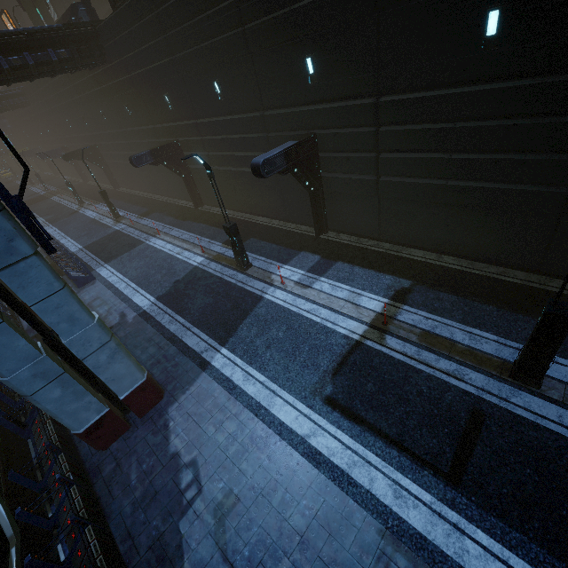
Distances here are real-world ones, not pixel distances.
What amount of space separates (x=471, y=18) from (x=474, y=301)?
8.14 metres

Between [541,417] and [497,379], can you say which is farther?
[497,379]

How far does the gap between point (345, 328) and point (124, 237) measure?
18627 millimetres

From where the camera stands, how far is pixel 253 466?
7109 millimetres

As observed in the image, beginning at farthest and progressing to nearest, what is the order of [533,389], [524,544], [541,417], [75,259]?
[75,259] → [533,389] → [541,417] → [524,544]

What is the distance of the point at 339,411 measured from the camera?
773 cm

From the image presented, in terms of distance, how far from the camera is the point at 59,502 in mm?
6840

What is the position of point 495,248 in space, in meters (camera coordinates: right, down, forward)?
(7.87, -1.34, 10.56)

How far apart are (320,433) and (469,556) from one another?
3.45 m

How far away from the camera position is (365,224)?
1387 cm

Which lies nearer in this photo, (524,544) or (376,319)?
(524,544)

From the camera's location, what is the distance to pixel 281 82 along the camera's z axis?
40.8 feet

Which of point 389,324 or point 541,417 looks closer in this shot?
point 541,417

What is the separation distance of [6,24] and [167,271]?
1670 inches

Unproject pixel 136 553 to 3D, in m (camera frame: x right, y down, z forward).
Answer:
(-3.24, 5.91, 6.23)

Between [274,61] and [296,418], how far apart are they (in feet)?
45.4

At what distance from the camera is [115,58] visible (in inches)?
762

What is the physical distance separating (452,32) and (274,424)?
12.1m

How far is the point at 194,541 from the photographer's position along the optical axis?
6.18 m

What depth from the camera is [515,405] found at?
6.95m

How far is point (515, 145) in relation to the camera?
8.38 metres

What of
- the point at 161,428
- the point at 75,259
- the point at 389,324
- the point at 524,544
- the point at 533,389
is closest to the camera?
the point at 524,544

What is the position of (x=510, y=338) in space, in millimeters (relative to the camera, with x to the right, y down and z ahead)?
(6656, 1602, 8336)
